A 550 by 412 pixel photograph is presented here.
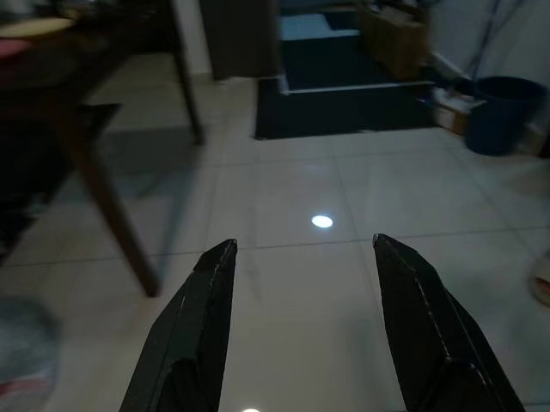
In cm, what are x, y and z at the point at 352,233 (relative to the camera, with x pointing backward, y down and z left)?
(-120.5, 9.5, -24.9)

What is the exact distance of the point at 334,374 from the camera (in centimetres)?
86.5

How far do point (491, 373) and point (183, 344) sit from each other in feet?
0.187

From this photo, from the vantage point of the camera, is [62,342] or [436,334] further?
[62,342]

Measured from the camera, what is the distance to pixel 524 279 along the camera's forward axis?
1.022 meters

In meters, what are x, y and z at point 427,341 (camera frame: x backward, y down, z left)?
(-0.075, 0.029, -0.031)

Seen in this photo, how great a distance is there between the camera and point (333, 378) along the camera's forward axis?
0.858 m

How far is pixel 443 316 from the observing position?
0.073 meters

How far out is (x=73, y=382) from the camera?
92.5cm

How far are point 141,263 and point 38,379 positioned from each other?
0.369 m

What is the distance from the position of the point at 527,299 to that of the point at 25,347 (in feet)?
4.385

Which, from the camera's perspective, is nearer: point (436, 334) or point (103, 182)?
point (436, 334)

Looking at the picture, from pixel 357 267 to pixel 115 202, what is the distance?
71.3 centimetres

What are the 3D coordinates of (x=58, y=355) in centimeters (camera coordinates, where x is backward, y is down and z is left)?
(-97.1, 41.5, 61.1)

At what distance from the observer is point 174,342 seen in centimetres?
6.9

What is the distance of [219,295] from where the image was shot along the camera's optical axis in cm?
8.9

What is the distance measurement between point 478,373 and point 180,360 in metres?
0.054

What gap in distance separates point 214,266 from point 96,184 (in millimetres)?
851

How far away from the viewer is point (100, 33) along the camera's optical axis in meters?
0.961

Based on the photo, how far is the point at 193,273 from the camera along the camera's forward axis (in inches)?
3.92
